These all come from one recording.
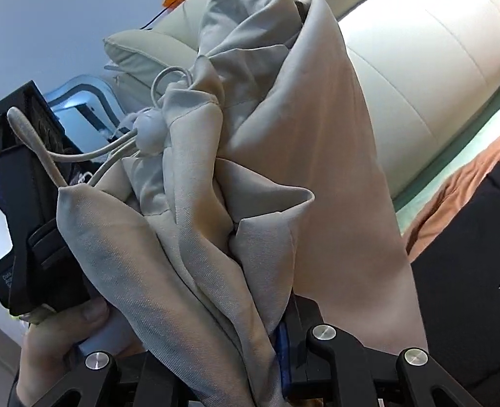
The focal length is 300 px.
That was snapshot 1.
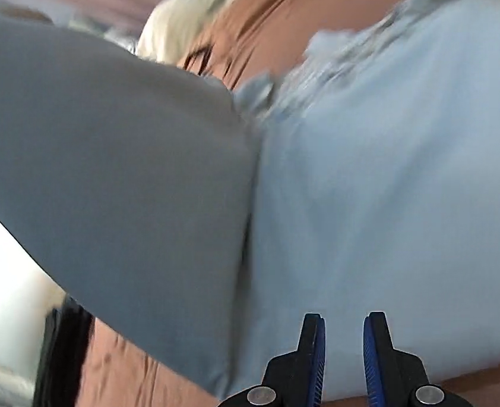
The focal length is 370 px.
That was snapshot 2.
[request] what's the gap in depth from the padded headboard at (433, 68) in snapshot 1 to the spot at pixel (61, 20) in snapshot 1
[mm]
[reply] ~128 mm
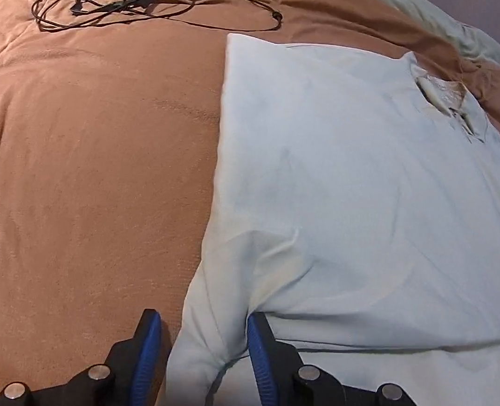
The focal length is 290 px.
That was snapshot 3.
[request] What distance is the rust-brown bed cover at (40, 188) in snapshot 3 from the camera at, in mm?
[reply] ~143 mm
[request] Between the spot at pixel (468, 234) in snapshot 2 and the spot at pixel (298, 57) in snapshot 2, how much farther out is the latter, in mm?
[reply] ~377 mm
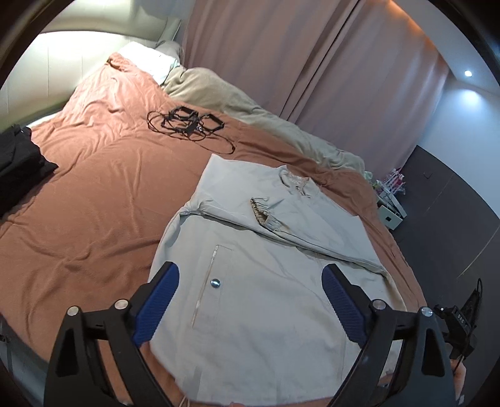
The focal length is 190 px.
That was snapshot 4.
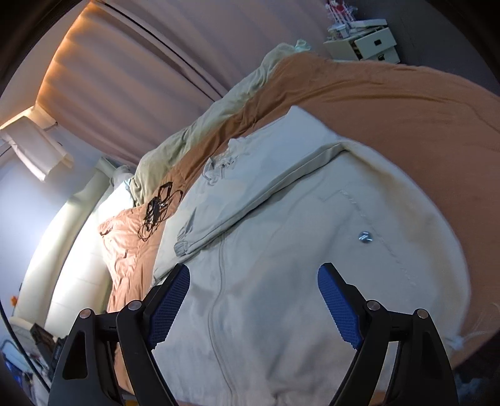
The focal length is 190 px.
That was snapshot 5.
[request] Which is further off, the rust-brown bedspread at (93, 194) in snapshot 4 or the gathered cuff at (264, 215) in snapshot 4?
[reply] The gathered cuff
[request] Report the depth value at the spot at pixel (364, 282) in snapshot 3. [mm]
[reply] ~137 mm
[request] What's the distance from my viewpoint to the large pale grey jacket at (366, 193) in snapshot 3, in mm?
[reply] ~180 mm
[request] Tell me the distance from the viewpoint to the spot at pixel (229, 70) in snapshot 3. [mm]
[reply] ~228 mm
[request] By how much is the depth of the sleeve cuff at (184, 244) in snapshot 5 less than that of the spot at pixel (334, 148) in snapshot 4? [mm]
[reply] 733 mm
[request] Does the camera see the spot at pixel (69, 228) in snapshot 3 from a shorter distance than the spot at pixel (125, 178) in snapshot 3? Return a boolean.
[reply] True
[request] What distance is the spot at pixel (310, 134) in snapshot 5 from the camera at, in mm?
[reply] ~389 mm
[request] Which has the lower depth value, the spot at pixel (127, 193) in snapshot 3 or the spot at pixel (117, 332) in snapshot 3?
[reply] The spot at pixel (117, 332) in snapshot 3
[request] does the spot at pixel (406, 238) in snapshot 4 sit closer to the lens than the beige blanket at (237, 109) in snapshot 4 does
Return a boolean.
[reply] False
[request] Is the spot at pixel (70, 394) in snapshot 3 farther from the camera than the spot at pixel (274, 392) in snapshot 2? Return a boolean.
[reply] False
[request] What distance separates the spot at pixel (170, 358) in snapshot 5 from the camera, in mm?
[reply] ~278 mm
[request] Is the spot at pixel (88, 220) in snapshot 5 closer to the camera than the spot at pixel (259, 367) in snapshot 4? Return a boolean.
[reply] False
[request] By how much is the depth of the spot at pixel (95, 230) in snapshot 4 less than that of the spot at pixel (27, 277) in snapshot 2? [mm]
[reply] 848 mm
